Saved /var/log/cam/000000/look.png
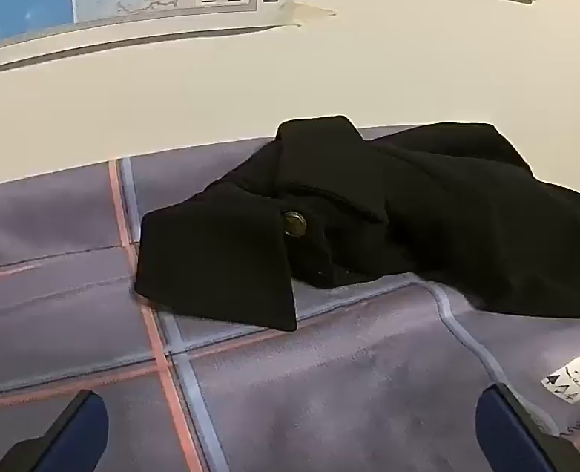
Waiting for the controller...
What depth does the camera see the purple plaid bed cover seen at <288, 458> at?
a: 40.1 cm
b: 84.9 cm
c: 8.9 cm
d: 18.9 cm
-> d: 18.9 cm
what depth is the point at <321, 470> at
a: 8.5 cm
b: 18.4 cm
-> b: 18.4 cm
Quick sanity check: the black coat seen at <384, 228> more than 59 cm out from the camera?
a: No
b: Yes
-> a: No
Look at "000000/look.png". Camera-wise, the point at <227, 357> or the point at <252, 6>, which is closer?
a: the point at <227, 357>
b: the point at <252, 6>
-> a: the point at <227, 357>
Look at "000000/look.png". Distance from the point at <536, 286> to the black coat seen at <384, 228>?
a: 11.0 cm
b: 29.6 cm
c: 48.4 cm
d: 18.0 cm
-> a: 11.0 cm
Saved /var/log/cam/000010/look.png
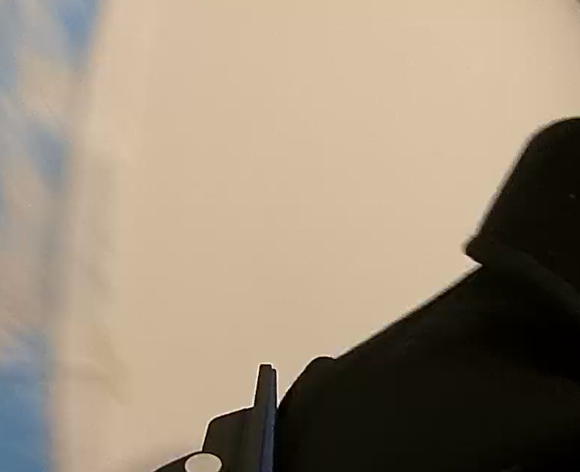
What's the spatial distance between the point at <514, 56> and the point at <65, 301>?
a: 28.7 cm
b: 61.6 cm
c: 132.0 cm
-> b: 61.6 cm
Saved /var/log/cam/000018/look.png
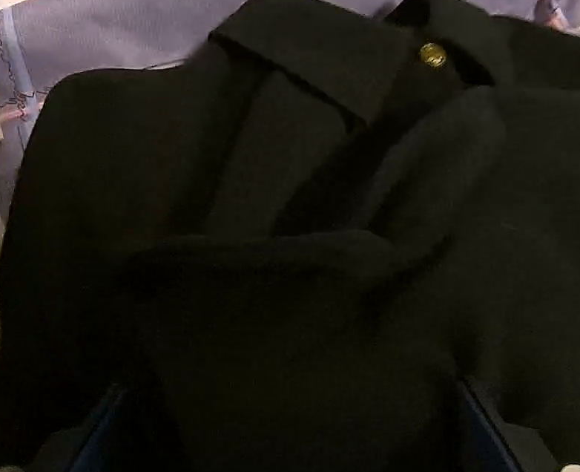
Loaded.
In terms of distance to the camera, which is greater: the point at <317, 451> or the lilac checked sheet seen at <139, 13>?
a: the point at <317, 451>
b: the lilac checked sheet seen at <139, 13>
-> b: the lilac checked sheet seen at <139, 13>
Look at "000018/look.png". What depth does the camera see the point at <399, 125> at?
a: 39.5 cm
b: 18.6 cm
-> b: 18.6 cm
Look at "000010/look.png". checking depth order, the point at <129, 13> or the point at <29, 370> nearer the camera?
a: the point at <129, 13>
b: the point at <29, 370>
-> b: the point at <29, 370>
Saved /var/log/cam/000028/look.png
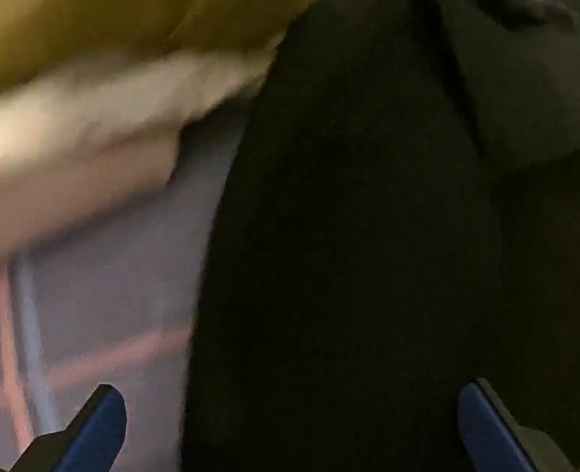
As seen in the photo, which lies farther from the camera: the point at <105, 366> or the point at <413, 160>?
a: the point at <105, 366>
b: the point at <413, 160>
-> b: the point at <413, 160>
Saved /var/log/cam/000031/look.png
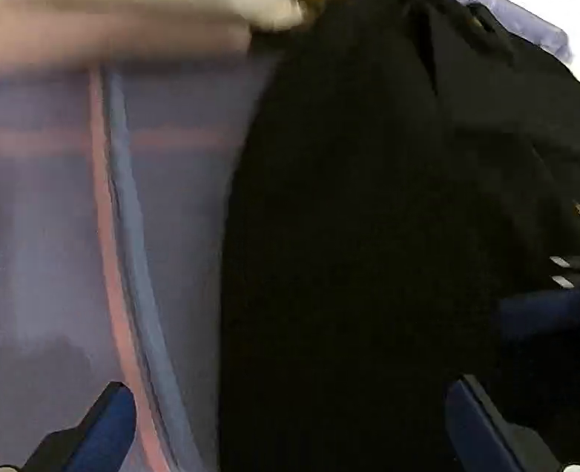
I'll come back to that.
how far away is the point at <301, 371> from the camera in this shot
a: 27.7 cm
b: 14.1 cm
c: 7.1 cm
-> b: 14.1 cm
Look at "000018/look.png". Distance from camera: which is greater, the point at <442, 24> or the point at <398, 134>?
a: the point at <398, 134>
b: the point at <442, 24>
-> b: the point at <442, 24>
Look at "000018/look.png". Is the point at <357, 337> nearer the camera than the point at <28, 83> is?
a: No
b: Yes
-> b: Yes
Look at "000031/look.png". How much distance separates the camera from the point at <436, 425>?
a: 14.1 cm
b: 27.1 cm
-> a: 14.1 cm
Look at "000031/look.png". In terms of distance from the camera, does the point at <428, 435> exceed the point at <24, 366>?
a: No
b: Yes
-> b: Yes
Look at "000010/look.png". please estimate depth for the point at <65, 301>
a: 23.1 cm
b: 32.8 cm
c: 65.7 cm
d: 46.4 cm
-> a: 23.1 cm
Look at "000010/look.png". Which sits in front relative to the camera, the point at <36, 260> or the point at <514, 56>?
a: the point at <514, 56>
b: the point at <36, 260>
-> b: the point at <36, 260>
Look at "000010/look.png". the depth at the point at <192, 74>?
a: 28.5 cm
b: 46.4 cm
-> a: 28.5 cm
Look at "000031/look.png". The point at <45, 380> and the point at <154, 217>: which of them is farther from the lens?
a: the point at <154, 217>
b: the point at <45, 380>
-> a: the point at <154, 217>
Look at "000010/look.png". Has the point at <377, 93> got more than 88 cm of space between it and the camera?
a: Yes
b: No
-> b: No
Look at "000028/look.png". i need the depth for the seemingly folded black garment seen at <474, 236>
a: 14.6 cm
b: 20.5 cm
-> a: 14.6 cm
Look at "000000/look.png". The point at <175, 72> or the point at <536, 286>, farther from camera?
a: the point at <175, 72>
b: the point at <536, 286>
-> a: the point at <175, 72>
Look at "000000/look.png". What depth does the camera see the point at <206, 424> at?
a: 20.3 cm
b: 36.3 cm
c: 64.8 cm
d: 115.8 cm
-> a: 20.3 cm
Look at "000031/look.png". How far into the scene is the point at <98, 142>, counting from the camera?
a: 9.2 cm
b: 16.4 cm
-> b: 16.4 cm
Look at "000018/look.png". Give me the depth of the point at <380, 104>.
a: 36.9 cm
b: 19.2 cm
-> b: 19.2 cm
